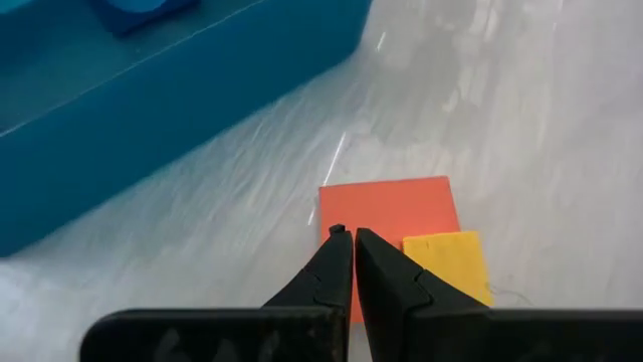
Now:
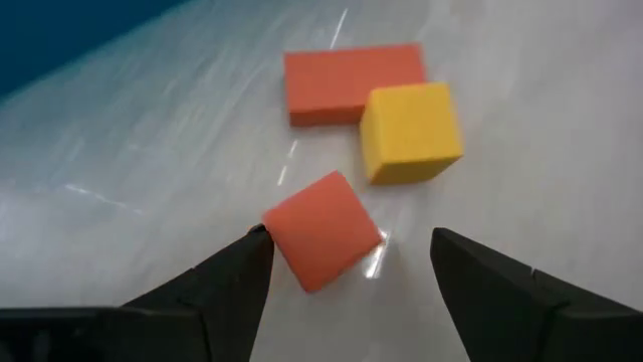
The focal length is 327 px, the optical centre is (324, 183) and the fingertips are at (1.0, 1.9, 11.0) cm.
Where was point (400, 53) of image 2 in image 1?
[429, 190]
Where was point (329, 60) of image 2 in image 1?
[359, 194]
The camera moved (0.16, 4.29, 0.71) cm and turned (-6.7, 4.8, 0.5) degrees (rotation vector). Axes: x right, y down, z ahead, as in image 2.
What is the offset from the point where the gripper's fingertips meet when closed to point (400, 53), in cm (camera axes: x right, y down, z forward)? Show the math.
In image 1: (429, 190)
Lens distortion: small
Corrected for the turn = (429, 190) rotated by (6.7, -4.8, -0.5) degrees = (400, 151)
Disparity in y = 151 − 53 = 98 px
Pixels from centre = 151 − 183 = -32 px
Depth = (focal length × move down − pixels from centre × move ahead) ÷ disparity = (327 × 4.29 − (-32) × 0.71) ÷ 98 = (1402.83 − (-22.72)) ÷ 98 = 1425.55 ÷ 98 = 14.5 cm
Right of the camera = (x − centre x) × depth ÷ focal length = (400 − 324) × 14.5 ÷ 327 = 3.4 cm
Down from the camera = (y − centre y) × depth ÷ focal length = (53 − 183) × 14.5 ÷ 327 = -5.8 cm
From the fingertips = (right, down, depth) − fingertips = (3.4, -5.8, 14.5) − (1.0, 1.9, 11.0) = (2.4, -7.7, 3.5) cm
If I closed now, would that point be between the fingertips? no
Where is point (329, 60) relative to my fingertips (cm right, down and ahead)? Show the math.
In image 1: (359, 194)
Lens distortion: small
Corrected for the turn = (359, 194) rotated by (6.7, -4.8, -0.5) degrees = (331, 156)
Disparity in y = 156 − 60 = 96 px
Pixels from centre = 156 − 183 = -27 px
Depth = (focal length × move down − pixels from centre × move ahead) ÷ disparity = (327 × 4.29 − (-27) × 0.71) ÷ 96 = (1402.83 − (-19.17)) ÷ 96 = 1422 ÷ 96 = 14.8 cm
Right of the camera = (x − centre x) × depth ÷ focal length = (329 − 324) × 14.8 ÷ 327 = 0.2 cm
Down from the camera = (y − centre y) × depth ÷ focal length = (60 − 183) × 14.8 ÷ 327 = -5.6 cm
From the fingertips = (right, down, depth) − fingertips = (0.2, -5.6, 14.8) − (1.0, 1.9, 11.0) = (-0.8, -7.5, 3.8) cm
If I closed now, would that point be between the fingertips? no
